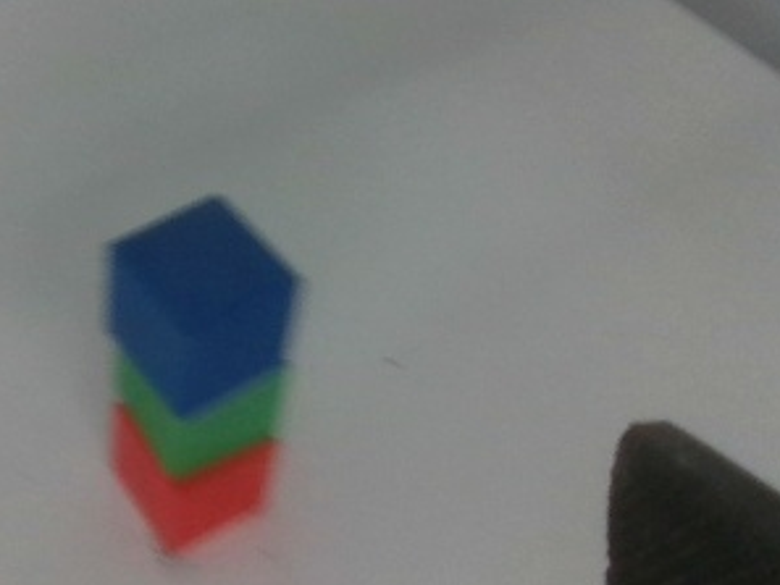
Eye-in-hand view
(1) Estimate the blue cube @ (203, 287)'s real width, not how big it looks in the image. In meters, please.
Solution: 0.066 metres
